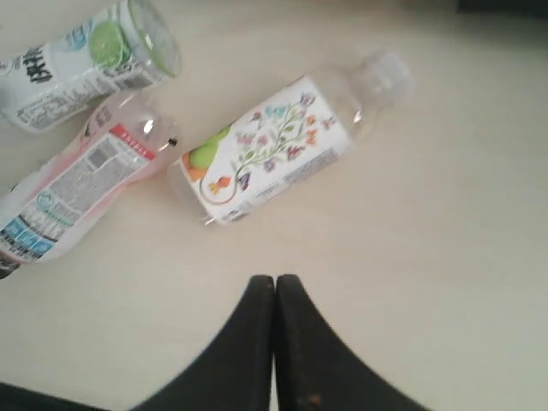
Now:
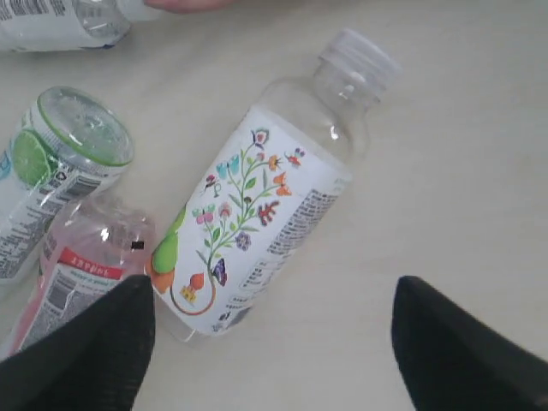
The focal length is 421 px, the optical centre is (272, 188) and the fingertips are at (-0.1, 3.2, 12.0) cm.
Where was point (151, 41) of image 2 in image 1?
out of view
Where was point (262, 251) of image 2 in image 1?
[280, 177]
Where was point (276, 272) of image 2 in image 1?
[276, 196]
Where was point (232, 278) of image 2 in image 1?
[251, 188]
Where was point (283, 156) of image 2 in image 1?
[320, 119]
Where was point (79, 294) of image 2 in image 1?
[116, 162]
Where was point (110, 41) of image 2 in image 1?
out of view
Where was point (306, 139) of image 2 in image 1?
[336, 113]
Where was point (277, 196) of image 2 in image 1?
[305, 144]
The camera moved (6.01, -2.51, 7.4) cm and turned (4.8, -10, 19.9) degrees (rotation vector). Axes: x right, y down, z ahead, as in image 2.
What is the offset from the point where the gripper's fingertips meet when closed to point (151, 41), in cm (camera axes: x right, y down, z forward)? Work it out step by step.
Same point in image 1: out of view, so can't triangulate
Estimated depth ≈ 30.9 cm
Right of the camera = (x − centre x) × depth / focal length = (151 − 272) × 30.9 / 421 = -8.9 cm
Down from the camera = (y − centre y) × depth / focal length = (41 − 188) × 30.9 / 421 = -10.8 cm
From the fingertips = (right, down, depth) − fingertips = (-8.9, -10.8, 30.9) − (-0.1, 3.2, 12.0) = (-8.8, -14.0, 18.9) cm
Would the fingertips close on that exact spot? no
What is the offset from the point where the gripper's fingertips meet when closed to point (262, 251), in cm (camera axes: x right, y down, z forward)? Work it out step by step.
Same point in image 1: (280, 177)
Lens distortion: small
Without the rotation = (280, 177) rotated by (-4.8, 10, -19.9) degrees = (355, 197)
Shift in x = 355 − 262 = 93 px
Pixels from centre = 355 − 272 = 83 px
Depth = (focal length × move right − pixels from centre × move ahead) / shift = (421 × 6.01 − 83 × 7.4) / 93 = (2530.21 − 614.2) / 93 = 1916.01 / 93 = 20.6 cm
Right of the camera = (x − centre x) × depth / focal length = (262 − 272) × 20.6 / 421 = -0.5 cm
Down from the camera = (y − centre y) × depth / focal length = (251 − 188) × 20.6 / 421 = 3.1 cm
From the fingertips = (right, down, depth) − fingertips = (-0.5, 3.1, 20.6) − (-0.1, 3.2, 12.0) = (-0.4, -0.1, 8.6) cm
Would the fingertips close on that exact spot? no
